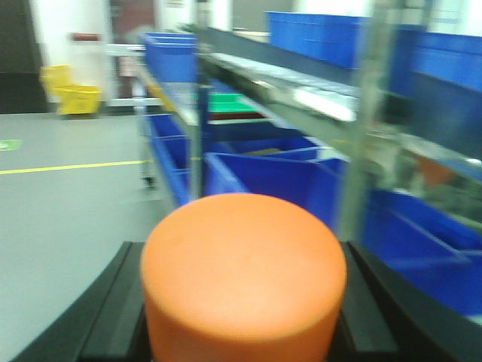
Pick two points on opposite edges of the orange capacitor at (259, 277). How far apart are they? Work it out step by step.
True size ≈ 4.6 cm
Opposite edges: (141, 277), (346, 277)
Size in the image = 346 - 141 = 205 px
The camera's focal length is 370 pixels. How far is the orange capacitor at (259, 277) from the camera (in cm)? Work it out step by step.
Distance = focal length * true size / size in the image = 370 * 4.6 / 205 = 8.3 cm
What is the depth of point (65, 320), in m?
0.08
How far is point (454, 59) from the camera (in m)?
0.77
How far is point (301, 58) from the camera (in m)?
1.03
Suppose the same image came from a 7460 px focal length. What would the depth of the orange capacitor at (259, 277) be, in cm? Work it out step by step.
Distance = focal length * true size / size in the image = 7460 * 4.6 / 205 = 167.4 cm
